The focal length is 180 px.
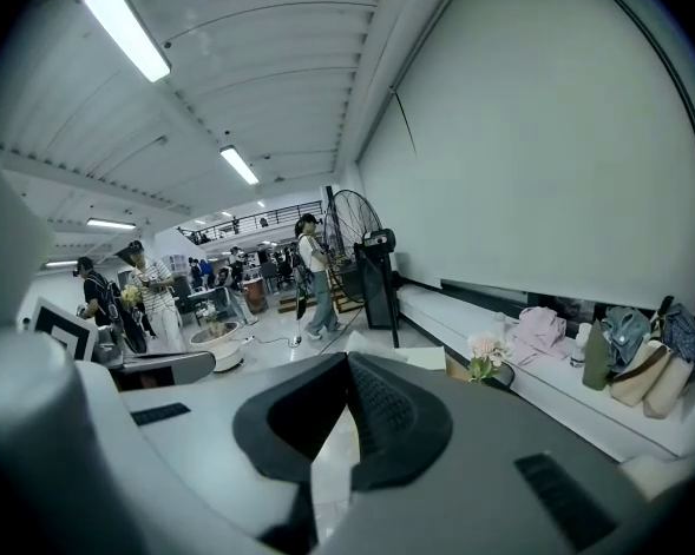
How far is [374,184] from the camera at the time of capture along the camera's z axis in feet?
8.167

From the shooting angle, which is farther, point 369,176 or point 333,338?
point 369,176

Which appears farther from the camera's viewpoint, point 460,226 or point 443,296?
point 443,296

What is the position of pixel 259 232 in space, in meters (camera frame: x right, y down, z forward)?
(-2.476, -1.242, 4.639)

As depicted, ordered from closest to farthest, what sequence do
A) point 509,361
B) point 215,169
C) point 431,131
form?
point 509,361 < point 431,131 < point 215,169

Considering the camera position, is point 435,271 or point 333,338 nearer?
point 435,271

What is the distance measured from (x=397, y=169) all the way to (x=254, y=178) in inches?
92.77

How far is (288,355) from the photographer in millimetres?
1961

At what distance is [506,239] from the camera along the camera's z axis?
0.821 metres

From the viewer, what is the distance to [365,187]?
294.9 centimetres

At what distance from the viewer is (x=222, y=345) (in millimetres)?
1827

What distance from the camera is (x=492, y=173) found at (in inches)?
30.31

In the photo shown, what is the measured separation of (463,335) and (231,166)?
4.036 m

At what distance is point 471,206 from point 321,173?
12.365 ft

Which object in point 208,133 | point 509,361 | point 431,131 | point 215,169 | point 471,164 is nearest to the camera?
point 509,361

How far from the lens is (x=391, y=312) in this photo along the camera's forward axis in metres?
1.216

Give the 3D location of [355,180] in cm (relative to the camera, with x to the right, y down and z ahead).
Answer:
(14.7, -178.3, 304.6)

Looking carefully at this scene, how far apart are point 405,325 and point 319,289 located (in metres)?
1.126

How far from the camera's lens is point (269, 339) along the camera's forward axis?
2422 millimetres

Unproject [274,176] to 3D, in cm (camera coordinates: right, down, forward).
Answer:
(-156.8, -215.3, 335.7)

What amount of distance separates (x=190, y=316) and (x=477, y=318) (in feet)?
18.824

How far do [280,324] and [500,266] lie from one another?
3.060 metres

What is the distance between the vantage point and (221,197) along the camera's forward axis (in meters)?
3.526
